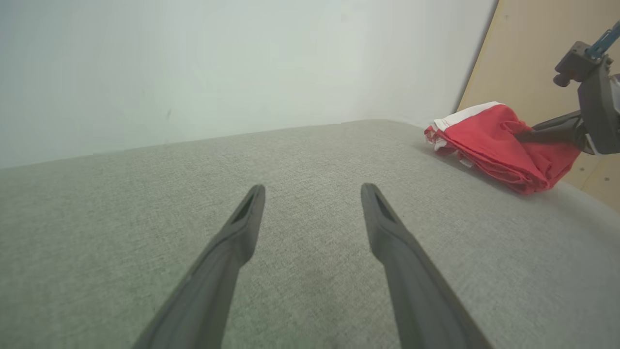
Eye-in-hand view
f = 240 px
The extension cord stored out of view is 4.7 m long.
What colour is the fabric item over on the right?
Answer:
It is mostly red, with some white at one end.
Tell me the distance from the camera to pixel (412, 298). (in cm) Reply in plain English.
Answer:
Roughly 6.1 cm from the viewpoint.
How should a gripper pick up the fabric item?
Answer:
Pinch a fold of the fabric gently and lift slowly so it doesn't slip or snag.
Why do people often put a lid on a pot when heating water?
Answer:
A lid traps heat and steam, so the water boils sooner and uses less energy.
How much farther from the viewer is pixel (447, 25) than pixel (143, 98) (cm)? Reply in plain English.
Answer:
48.7 cm more distance.
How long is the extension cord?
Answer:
The extension cord is 4.7 m long.
Out of the garment seen at (494, 145) and pixel (469, 60), which one is the farther away? Reply in plain English.
Answer:
Pixel (469, 60) is farther.
What's the spatial distance between the garment seen at (494, 145) and pixel (412, 298) (cm)? Reply in plain English.
Answer:
37.9 cm or so.
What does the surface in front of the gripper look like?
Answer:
It is a wide, mostly empty grey surface with a slightly speckled texture.
